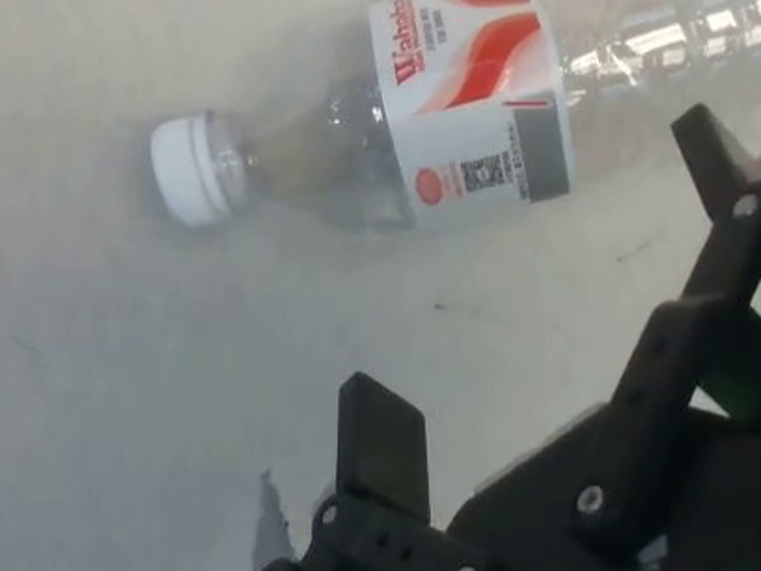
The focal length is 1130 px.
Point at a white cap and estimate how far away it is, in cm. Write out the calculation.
Position in the image: (189, 172)
Edges: (176, 121), (208, 222)
Apparent size = sqrt((208 - 176)^2 + (222 - 121)^2) = 106 px
True size ≈ 3.1 cm
Depth = focal length * true size / apparent size = 1130 * 3.1 / 106 = 33.0 cm
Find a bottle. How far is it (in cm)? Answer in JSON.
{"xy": [474, 97], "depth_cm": 30.8}
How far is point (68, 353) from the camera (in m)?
0.423
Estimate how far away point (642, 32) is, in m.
0.303
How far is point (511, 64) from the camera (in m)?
0.305
